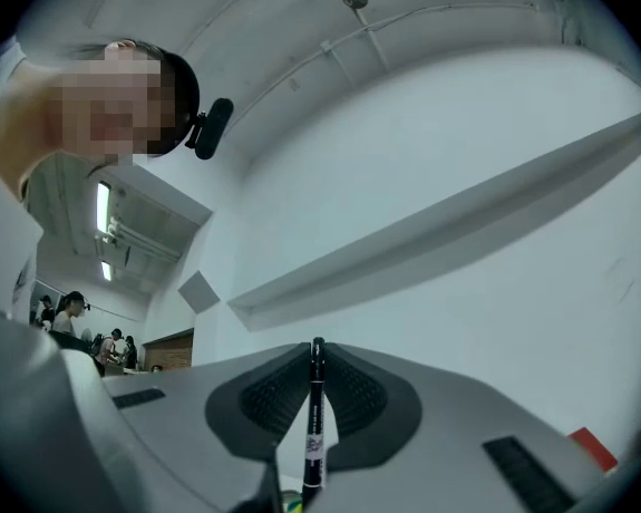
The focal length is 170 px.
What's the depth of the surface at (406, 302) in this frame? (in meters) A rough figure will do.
0.51
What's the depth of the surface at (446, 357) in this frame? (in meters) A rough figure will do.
0.38
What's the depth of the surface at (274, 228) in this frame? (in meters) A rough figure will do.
0.83
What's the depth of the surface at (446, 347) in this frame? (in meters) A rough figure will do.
0.39
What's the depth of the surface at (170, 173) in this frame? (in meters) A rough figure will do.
0.86
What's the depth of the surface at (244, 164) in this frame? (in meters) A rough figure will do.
1.64
